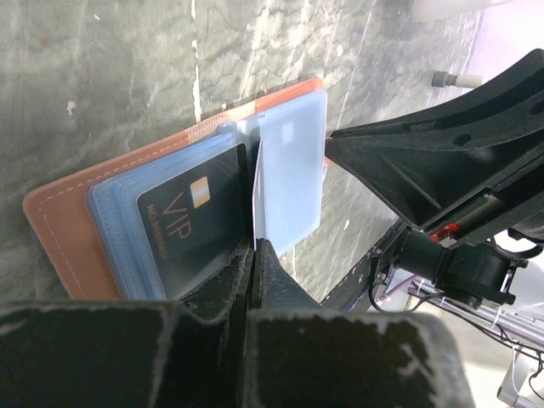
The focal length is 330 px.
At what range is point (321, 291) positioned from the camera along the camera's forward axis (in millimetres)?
319

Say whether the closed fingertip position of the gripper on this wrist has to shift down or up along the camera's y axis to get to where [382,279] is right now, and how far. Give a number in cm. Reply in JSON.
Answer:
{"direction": "down", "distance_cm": 8.2}

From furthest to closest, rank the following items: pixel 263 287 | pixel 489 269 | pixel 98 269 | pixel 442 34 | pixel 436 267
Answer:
1. pixel 436 267
2. pixel 489 269
3. pixel 442 34
4. pixel 98 269
5. pixel 263 287

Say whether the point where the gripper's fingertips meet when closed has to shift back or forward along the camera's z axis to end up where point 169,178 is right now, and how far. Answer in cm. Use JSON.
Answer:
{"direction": "back", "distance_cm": 3.1}

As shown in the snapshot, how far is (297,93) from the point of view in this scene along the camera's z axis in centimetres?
18.1

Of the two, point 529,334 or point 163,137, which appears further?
point 529,334

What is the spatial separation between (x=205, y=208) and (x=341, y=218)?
0.185 meters

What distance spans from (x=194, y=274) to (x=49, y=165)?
2.77 inches

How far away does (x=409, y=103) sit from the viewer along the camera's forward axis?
354 mm

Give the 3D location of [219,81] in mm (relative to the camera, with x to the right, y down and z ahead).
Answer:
(-22, -52, 139)

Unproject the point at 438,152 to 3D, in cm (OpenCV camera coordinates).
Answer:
(9.3, -3.0, 18.5)

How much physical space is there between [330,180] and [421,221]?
0.244 ft

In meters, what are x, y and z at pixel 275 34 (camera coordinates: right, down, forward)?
(0.002, -0.081, 0.157)

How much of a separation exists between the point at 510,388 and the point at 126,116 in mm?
957

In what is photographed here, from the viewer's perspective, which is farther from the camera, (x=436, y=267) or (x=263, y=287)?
(x=436, y=267)

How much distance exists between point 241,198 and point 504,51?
653 millimetres

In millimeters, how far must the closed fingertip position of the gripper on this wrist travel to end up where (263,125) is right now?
58

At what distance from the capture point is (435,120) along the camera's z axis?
188mm

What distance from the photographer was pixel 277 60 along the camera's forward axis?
6.45 inches

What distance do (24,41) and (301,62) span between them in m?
0.129

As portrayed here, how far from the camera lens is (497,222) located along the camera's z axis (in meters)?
0.177

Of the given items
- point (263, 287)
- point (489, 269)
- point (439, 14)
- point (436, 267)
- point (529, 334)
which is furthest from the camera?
point (529, 334)

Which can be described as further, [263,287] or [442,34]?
[442,34]

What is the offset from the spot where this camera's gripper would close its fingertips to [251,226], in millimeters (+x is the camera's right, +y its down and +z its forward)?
(-11, -9, 20)

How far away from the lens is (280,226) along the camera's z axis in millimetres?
197

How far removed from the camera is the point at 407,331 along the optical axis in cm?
3.2

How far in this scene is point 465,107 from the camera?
0.180m
